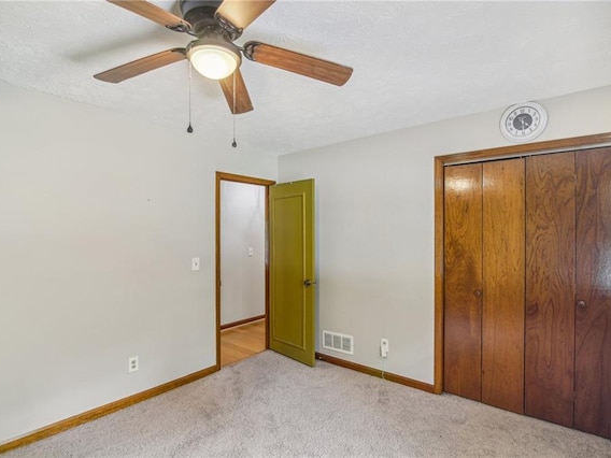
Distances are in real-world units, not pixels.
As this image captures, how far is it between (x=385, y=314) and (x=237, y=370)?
1600 mm

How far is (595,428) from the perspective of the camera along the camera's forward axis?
7.12 ft

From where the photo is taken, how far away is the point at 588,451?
2.02 m

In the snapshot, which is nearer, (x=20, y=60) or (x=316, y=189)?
(x=20, y=60)

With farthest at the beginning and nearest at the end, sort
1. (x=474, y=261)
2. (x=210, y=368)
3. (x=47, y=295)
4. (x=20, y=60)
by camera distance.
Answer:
(x=210, y=368)
(x=474, y=261)
(x=47, y=295)
(x=20, y=60)

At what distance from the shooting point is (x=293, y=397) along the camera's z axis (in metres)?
2.68

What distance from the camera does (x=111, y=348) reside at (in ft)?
8.00

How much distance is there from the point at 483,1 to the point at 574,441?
270 cm

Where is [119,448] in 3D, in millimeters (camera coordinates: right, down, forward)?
(-1193, 1414, 2017)

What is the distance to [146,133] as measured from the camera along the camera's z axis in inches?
105

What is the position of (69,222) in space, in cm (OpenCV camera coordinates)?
(-168, -5, 223)

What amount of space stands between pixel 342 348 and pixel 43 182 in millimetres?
2931

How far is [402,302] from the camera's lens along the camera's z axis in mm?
2914

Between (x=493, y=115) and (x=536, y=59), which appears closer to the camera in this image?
(x=536, y=59)

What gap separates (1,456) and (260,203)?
3.91 m

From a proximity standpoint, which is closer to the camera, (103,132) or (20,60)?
(20,60)

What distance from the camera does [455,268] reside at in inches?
106

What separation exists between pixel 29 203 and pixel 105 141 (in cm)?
68

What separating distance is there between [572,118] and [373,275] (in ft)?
6.29

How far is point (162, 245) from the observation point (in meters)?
2.76

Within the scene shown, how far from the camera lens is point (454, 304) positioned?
2699mm

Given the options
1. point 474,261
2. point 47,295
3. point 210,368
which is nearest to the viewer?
point 47,295

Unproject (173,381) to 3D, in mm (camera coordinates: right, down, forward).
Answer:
(-1182, 1364, 2818)
